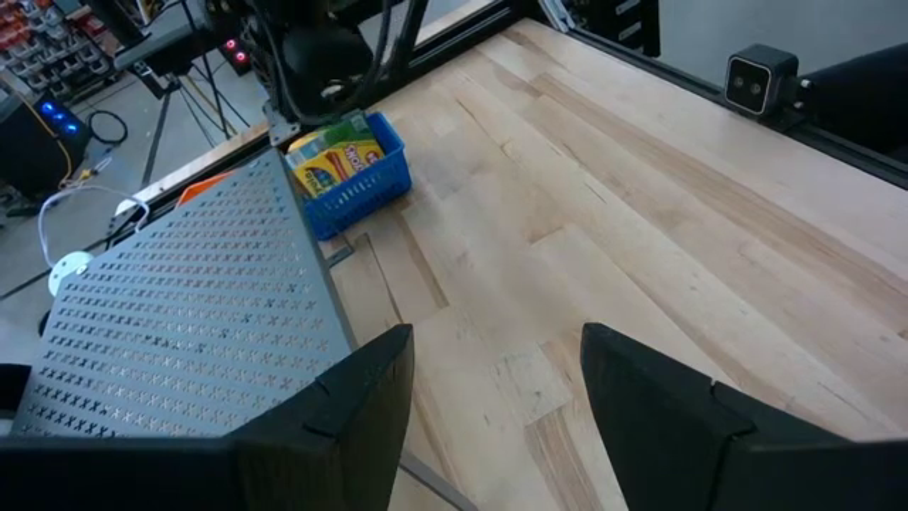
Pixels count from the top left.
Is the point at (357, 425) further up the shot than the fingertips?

no

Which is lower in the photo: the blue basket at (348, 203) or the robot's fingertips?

the robot's fingertips

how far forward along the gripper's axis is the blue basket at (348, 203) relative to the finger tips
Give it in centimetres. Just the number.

39.2

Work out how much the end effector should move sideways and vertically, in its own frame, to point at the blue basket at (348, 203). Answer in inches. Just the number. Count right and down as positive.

(-5.1, 2.2)

